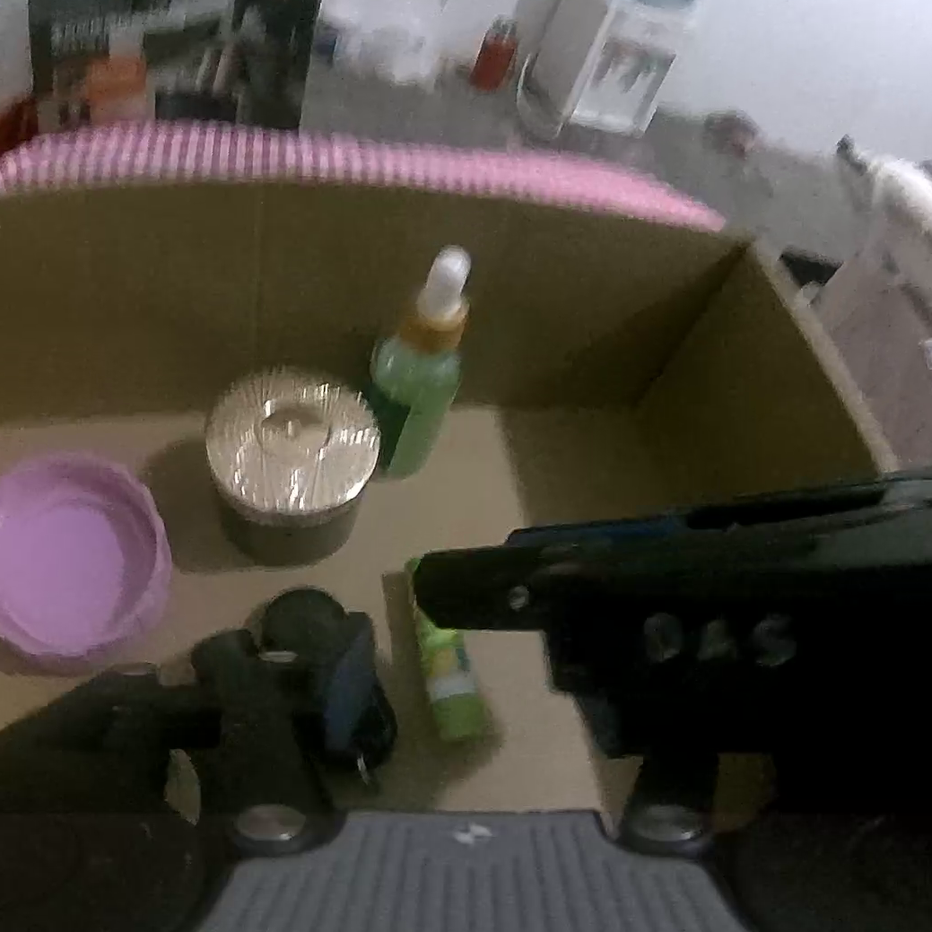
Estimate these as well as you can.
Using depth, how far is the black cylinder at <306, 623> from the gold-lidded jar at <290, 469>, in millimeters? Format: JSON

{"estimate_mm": 50}

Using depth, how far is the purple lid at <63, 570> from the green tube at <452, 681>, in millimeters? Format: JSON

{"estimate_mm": 139}

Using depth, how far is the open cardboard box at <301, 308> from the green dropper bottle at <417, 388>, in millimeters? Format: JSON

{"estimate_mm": 51}

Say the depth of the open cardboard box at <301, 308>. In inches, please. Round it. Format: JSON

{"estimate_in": 9}

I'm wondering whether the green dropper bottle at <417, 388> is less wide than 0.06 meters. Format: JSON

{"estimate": true}

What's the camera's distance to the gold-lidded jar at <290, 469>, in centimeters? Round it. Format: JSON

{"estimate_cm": 21}

